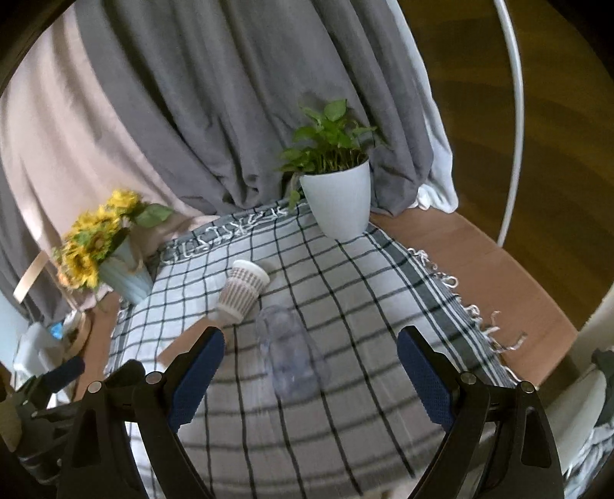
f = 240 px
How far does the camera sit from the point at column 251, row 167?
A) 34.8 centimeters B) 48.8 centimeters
B
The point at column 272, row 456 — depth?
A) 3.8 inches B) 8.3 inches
B
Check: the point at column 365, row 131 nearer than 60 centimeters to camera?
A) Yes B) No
A
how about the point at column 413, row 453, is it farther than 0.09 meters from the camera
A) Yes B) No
A
